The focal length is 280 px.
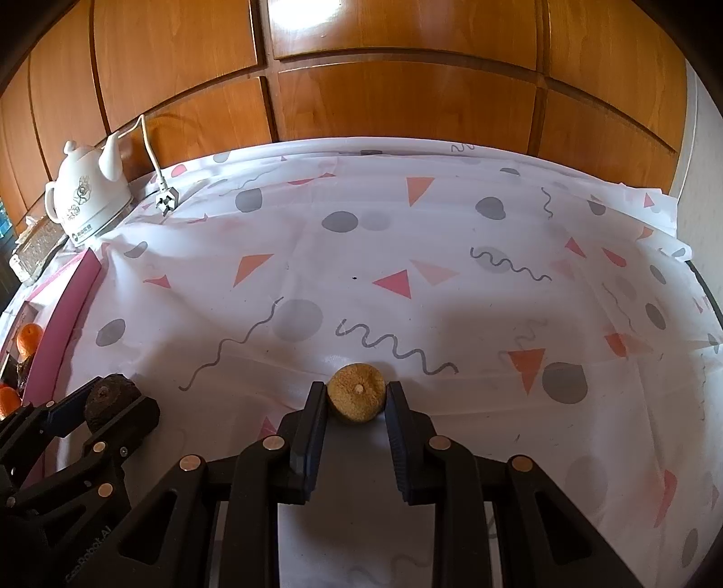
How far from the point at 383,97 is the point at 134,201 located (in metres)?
0.46

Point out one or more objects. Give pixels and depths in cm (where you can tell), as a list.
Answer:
- dark fruit [109,398]
- small tan round fruit [357,398]: 10.8 cm

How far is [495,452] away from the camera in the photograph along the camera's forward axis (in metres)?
0.10

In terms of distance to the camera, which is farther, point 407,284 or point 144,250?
point 144,250

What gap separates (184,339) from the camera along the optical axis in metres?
0.15

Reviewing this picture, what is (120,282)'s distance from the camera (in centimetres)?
19.0

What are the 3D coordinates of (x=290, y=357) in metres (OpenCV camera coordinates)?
(-0.034, 0.021, 0.142)

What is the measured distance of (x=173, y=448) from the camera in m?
0.10

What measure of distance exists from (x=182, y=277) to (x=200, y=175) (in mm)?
268

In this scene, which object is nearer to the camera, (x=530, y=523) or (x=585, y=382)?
(x=530, y=523)

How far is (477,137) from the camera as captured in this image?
1.009 ft

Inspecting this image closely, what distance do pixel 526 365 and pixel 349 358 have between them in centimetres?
9.6

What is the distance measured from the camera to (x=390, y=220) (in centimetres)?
22.4

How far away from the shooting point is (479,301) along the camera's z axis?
0.531 ft

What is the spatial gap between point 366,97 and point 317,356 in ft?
1.15

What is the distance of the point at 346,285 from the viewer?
0.584ft

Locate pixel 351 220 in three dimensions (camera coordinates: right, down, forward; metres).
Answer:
(-0.004, -0.082, 0.228)
